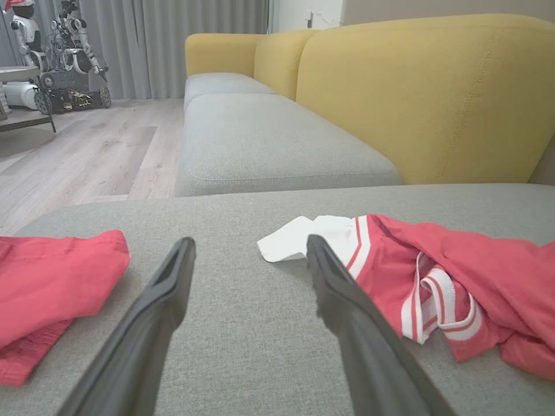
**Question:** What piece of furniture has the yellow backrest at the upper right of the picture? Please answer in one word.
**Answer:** Sofa

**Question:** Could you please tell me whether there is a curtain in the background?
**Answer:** Yes, there is.

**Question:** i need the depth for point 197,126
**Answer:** 0.936 m

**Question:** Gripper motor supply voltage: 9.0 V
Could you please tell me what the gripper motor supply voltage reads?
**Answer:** 9.0 V

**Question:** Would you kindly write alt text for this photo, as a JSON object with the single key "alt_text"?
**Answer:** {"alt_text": "A gripper's two fingers over a grey seat with red fabric lying on either side, and a wooden-look floor beyond."}

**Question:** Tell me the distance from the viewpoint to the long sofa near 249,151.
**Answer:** 0.706 m

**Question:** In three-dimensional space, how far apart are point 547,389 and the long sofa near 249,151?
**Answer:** 0.628 m

